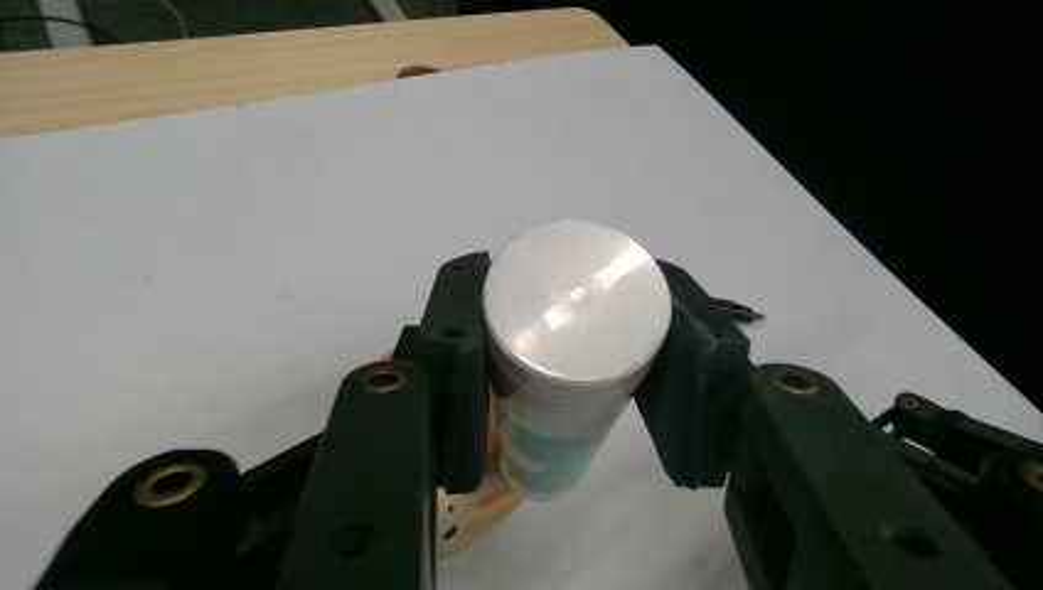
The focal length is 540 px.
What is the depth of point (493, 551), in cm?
23.4
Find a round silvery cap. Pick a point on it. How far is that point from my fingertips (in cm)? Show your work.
Where the fingertips would meet: pixel (568, 304), depth ≈ 11.2 cm
Round silvery cap: pixel (576, 291), depth ≈ 9.2 cm
Ahead = object depth - fingertip depth = 9.2 - 11.2 = -2.0 cm
Right of the fingertips ≈ 0.0 cm
Down from the fingertips ≈ -0.3 cm
Total distance = √(ahead² + right² + down²) = √((-2.0)² + 0.0² + (-0.3)²) = 2.0 cm
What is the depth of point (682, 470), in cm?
8.9
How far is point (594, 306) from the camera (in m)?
0.091
